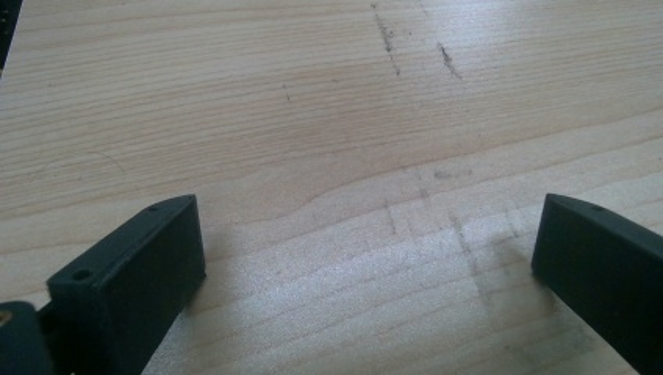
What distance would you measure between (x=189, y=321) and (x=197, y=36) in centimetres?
11.1

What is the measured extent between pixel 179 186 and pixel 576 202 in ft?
0.361

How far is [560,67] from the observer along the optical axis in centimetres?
13.0

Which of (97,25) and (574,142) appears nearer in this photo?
(574,142)

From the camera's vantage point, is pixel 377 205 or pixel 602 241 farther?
pixel 377 205

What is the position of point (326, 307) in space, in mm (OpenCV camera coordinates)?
(-2, 33, 92)

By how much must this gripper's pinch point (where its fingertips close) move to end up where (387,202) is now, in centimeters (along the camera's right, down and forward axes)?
(0.7, -0.3, -0.8)

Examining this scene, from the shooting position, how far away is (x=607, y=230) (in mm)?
65

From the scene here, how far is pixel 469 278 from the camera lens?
0.095 metres

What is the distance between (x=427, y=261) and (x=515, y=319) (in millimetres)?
27

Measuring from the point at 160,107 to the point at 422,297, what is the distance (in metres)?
0.110

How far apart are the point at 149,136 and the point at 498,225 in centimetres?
11.8

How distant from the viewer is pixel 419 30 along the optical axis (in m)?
0.140

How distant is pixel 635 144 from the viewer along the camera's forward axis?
114 millimetres

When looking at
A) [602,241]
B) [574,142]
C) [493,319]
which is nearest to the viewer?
[602,241]

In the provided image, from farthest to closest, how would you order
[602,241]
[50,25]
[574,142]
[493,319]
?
[50,25] > [574,142] > [493,319] > [602,241]

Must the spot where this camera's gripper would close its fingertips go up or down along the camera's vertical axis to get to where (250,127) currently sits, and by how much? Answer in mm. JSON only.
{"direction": "up", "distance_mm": 28}

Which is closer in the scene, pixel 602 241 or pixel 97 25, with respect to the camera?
pixel 602 241

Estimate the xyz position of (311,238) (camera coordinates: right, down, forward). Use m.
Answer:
(-0.006, 0.015, 0.101)

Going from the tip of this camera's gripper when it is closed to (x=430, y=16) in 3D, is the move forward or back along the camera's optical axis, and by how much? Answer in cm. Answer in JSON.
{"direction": "forward", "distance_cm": 3.0}

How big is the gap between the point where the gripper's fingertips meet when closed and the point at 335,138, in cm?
2.6

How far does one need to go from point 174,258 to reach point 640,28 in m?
0.191

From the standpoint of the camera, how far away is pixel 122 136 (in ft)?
0.386

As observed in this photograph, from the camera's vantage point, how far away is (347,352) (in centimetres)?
8.7

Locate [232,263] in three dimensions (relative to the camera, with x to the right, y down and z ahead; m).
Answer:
(-0.029, 0.022, 0.098)

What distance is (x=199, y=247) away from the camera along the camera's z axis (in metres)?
0.084

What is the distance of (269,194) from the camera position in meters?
0.107
